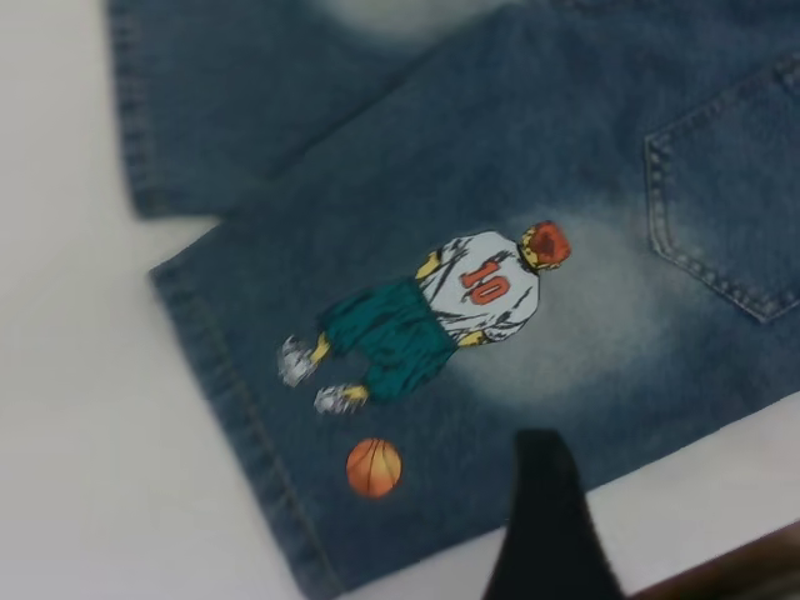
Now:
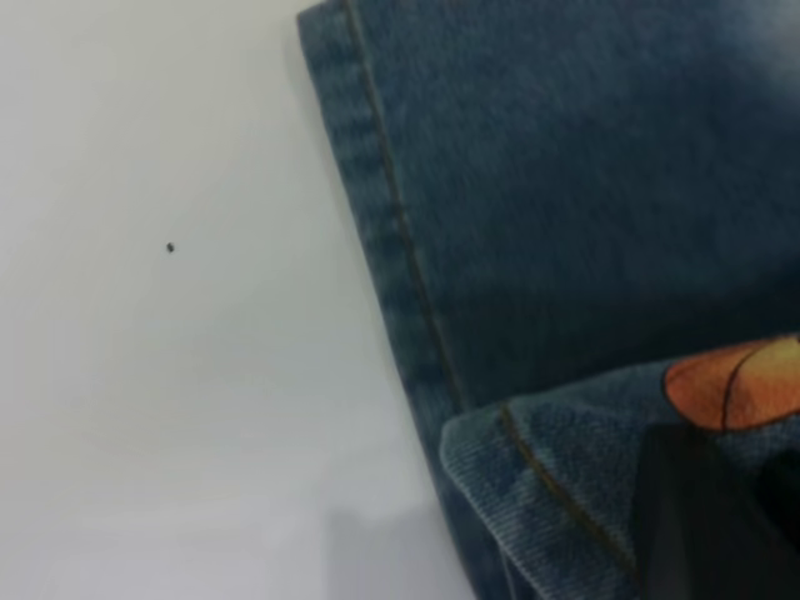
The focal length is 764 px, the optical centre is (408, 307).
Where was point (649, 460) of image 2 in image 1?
on the gripper
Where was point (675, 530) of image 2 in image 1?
on the gripper
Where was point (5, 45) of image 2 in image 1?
out of view
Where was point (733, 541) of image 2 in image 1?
on the gripper
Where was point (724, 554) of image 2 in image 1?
on the gripper
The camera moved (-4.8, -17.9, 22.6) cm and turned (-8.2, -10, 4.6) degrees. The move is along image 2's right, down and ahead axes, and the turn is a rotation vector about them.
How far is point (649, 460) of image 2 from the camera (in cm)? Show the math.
In image 1: it moves with the camera, so can't triangulate
Depth by eye ≈ 11.4 cm
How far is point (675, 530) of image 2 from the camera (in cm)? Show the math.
In image 1: it moves with the camera, so can't triangulate
Depth by eye ≈ 9.4 cm
